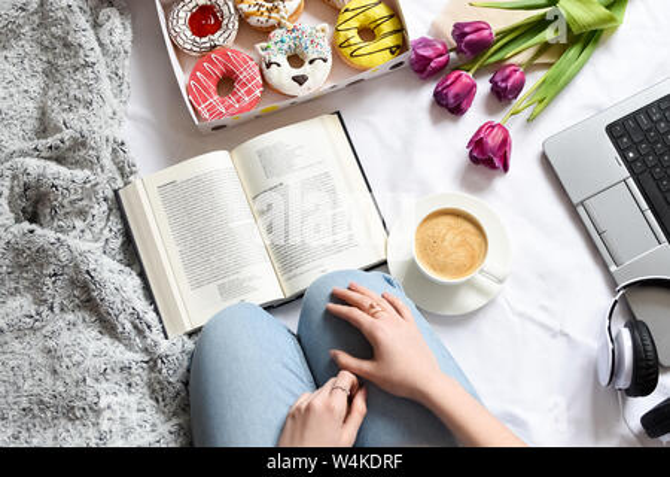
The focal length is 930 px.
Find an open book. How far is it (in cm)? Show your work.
Location: (252, 221)
Edges: (142, 260), (365, 182)
Apparent size = √((365 - 142)² + (260 - 182)²) = 236 px
Actual size ≈ 28.7 cm
Distance from the camera = focal length × actual size / apparent size = 930 × 28.7 / 236 = 113.1 cm
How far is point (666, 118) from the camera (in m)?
1.129
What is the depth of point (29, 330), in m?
1.069
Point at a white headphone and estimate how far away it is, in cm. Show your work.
Location: (630, 348)
Edges: (626, 394), (636, 279)
Apparent size = √((636 - 626)² + (394 - 279)²) = 115 px
Actual size ≈ 13.0 cm
Distance from the camera = focal length × actual size / apparent size = 930 × 13.0 / 115 = 105.1 cm
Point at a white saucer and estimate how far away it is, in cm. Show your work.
Location: (448, 292)
Edges: (387, 245), (508, 273)
Apparent size = √((508 - 387)² + (273 - 245)²) = 124 px
Actual size ≈ 15.0 cm
Distance from the camera = focal length × actual size / apparent size = 930 × 15.0 / 124 = 112.5 cm
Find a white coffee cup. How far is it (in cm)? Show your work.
Location: (475, 269)
Edges: (431, 210), (496, 282)
Apparent size = √((496 - 431)² + (282 - 210)²) = 97 px
Actual size ≈ 11.7 cm
Distance from the camera = focal length × actual size / apparent size = 930 × 11.7 / 97 = 112.2 cm
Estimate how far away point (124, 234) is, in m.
1.135
